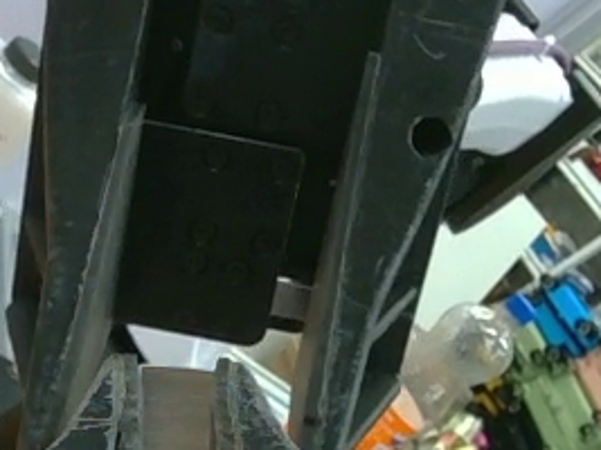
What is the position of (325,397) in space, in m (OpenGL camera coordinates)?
(0.004, -0.029, -0.166)

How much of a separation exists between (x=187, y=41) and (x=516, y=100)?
0.306 meters

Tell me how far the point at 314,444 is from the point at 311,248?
0.224 ft

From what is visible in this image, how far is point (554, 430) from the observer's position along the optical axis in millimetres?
4071

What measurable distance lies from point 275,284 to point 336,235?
0.148ft

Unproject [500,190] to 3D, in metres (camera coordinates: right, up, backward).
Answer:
(0.115, 0.020, -0.593)

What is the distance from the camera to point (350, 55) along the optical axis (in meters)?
0.210

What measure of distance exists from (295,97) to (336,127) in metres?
0.011

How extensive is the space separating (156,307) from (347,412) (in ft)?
0.239

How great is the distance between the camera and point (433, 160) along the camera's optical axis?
0.191m

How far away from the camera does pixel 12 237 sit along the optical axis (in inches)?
34.00

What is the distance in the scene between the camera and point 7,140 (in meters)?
0.687

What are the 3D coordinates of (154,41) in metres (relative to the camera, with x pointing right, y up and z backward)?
(-0.032, 0.039, -0.207)

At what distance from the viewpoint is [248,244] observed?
0.221 metres

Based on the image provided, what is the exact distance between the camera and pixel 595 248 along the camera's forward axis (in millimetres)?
4456

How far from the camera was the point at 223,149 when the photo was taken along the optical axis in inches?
8.39

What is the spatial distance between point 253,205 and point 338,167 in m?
0.023

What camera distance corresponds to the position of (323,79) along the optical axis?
21.2cm
